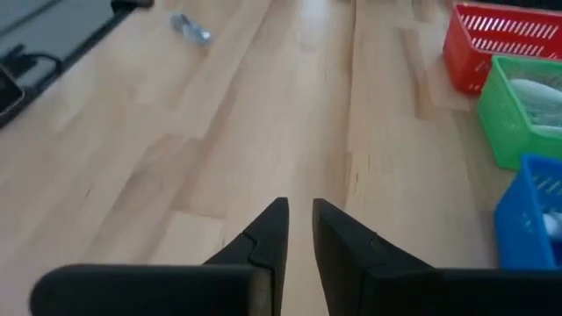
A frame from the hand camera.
Do you know how far the fingertips are from the blue bin at (531, 197)? 164 millimeters
